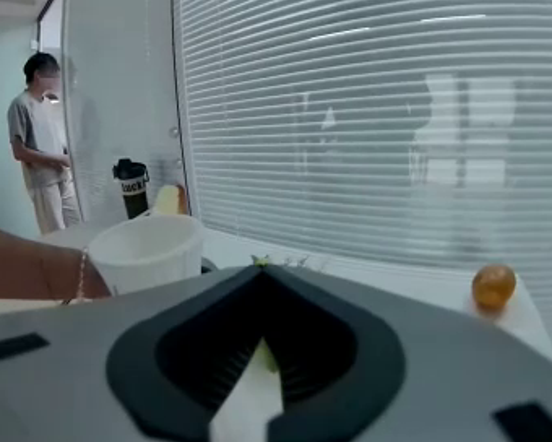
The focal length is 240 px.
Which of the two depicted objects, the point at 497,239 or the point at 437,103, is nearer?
the point at 437,103

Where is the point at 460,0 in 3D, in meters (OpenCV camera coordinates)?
(0.333, -0.354, 0.250)

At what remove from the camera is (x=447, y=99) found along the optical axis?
13.67 inches

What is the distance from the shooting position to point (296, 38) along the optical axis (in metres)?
0.419

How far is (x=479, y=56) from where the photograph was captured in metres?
0.284

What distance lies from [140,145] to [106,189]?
0.420 metres

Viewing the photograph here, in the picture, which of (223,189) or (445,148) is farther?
(223,189)

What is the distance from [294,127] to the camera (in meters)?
0.508

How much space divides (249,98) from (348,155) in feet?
0.888

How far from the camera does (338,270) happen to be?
20.42 inches

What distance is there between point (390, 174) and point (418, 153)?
0.068m

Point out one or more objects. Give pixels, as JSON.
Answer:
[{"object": "vase", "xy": [146, 252]}, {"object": "person", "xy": [46, 142]}]

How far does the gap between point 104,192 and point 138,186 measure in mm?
537

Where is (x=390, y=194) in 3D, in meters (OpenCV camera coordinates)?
(0.231, -0.046, 0.473)

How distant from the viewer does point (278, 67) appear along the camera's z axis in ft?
1.526

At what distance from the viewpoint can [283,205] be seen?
0.603 metres

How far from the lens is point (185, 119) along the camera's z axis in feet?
2.104

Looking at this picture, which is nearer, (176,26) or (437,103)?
(437,103)
